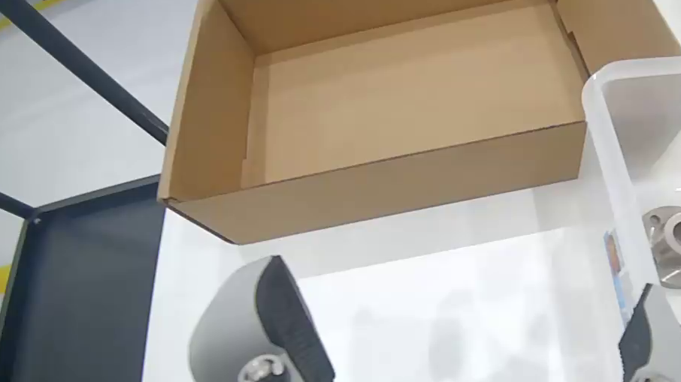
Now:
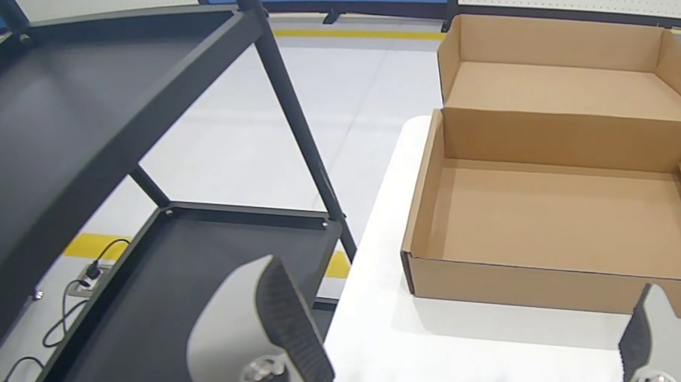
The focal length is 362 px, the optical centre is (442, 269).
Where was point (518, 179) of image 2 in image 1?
[349, 56]
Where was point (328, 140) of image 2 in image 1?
hidden
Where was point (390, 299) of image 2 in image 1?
[211, 257]
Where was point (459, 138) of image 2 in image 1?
[256, 23]
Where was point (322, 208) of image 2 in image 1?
hidden
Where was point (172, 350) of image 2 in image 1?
[87, 361]
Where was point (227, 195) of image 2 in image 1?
[126, 175]
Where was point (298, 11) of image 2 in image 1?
out of view
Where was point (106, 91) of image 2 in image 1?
out of view
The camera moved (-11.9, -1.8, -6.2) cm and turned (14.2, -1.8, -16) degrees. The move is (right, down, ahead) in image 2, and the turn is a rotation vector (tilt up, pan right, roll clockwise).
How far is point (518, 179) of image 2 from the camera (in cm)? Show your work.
Same point in image 1: (349, 56)
Lens distortion: small
Without the rotation = (349, 56) rotated by (-14.2, 1.8, 16) degrees = (414, 150)
Parallax in x = 414 - 518 = -104 px
Pixels from centre = 414 - 442 = -28 px
Depth = (focal length * move right - pixels from centre * move ahead) / parallax = (362 * (-11.9) - (-28) * (-6.2)) / (-104) = (-4307.8 - 173.6) / (-104) = -4481.4 / (-104) = 43.1 cm
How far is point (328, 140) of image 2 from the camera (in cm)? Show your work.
Same point in image 1: hidden, so can't triangulate
Depth by eye ~ 140.7 cm
